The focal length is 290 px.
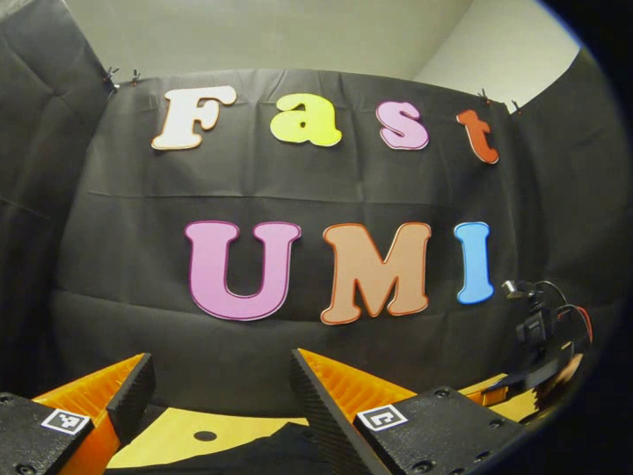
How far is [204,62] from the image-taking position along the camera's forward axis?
162.1 centimetres

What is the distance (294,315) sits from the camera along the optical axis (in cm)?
69.3

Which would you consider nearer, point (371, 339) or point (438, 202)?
point (371, 339)

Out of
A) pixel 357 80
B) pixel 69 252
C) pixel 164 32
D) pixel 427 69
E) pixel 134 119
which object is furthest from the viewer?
pixel 427 69

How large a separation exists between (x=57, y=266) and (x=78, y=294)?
0.122 metres

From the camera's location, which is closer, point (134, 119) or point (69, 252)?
point (69, 252)

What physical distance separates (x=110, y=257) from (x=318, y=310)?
1.961 feet

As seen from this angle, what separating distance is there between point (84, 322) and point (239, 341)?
0.439 m

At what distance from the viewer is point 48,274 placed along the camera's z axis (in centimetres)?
49.0

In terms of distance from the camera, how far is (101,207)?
2.111ft

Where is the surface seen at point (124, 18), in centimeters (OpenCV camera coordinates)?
(-108.8, -170.0, 96.5)

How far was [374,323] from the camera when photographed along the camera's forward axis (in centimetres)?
72.8

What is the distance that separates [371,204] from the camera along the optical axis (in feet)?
2.589

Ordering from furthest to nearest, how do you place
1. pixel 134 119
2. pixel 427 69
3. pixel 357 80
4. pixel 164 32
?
pixel 427 69 → pixel 164 32 → pixel 357 80 → pixel 134 119

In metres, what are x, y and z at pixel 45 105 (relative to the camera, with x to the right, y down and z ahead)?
(-0.640, -0.387, 0.366)

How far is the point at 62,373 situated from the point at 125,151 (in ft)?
2.782

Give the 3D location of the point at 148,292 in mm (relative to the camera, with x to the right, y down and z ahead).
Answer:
(-428, 175, 620)

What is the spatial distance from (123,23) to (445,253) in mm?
2331

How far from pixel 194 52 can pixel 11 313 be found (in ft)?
7.041

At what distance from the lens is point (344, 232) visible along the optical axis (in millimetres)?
752

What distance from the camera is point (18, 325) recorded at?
33.5 centimetres

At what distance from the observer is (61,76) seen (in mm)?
389

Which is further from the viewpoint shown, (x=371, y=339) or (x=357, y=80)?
(x=357, y=80)
